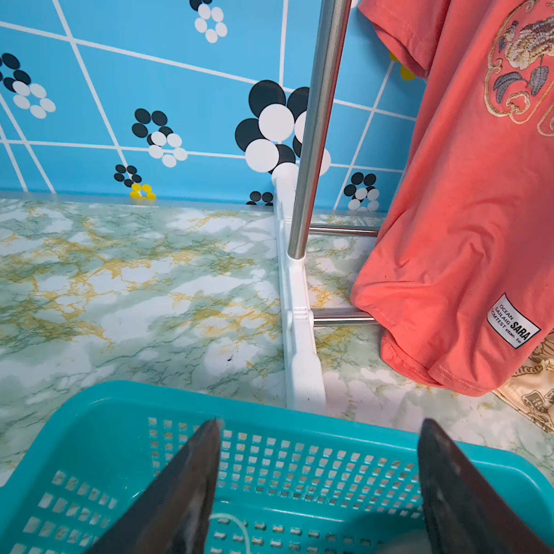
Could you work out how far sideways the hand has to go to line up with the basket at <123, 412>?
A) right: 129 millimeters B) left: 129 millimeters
B
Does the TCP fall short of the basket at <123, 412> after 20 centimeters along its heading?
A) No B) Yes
A
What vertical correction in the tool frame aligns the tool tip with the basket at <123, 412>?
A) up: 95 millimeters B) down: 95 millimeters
B
